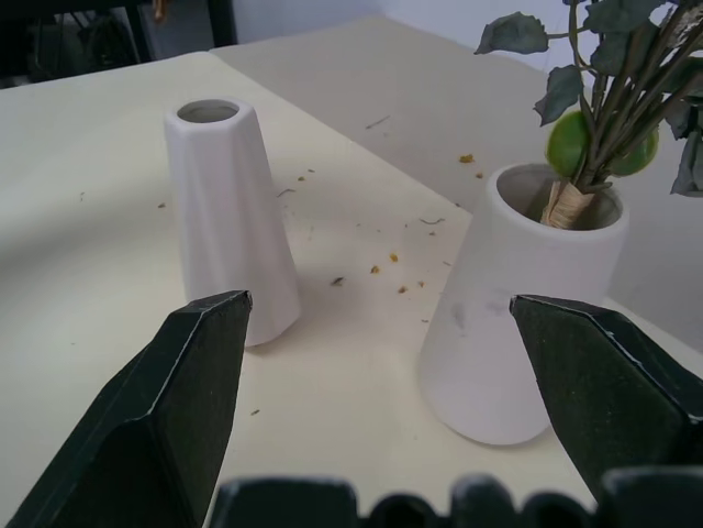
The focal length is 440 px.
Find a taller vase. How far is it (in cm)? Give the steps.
Pixel: (235, 248)
Edge pixels: (179, 229), (280, 215)
Span in pixels = √((280 - 179)² + (229 - 215)²) = 102 px
Actual span ≈ 5.7 cm
Depth = focal length × actual span / span in pixels = 440 × 5.7 / 102 = 24.6 cm
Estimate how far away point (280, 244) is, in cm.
26.1
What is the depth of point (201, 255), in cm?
24.3
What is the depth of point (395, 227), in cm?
39.7
